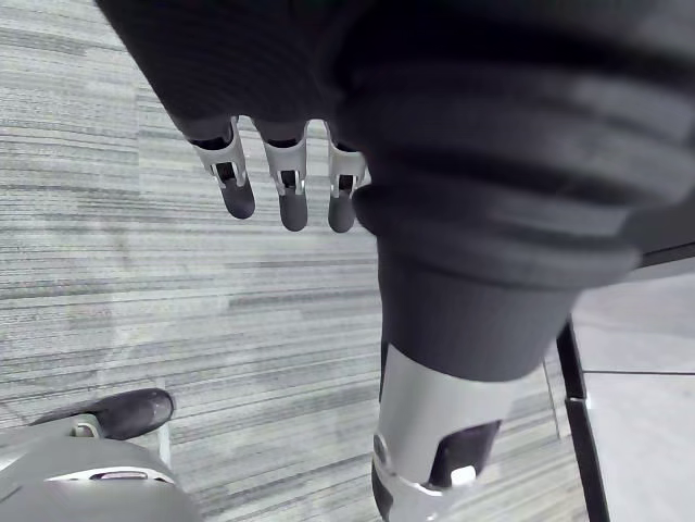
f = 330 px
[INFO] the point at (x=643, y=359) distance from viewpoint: 0.789 m
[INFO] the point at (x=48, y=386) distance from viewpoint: 0.469 m
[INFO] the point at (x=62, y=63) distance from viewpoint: 0.555 m
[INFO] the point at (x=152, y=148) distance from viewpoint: 0.595 m
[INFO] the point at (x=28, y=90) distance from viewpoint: 0.525 m
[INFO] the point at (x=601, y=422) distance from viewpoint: 0.881 m
